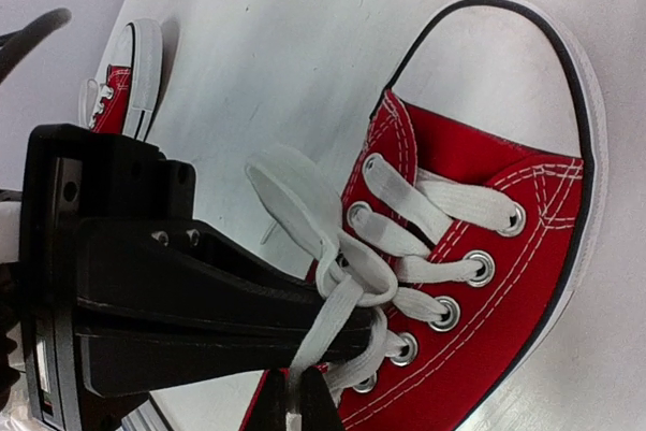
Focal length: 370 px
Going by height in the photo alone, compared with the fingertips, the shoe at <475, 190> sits higher.
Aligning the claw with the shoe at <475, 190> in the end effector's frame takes 4.7 centimeters right and 4.7 centimeters up.
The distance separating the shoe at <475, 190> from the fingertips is 7.0 centimeters.
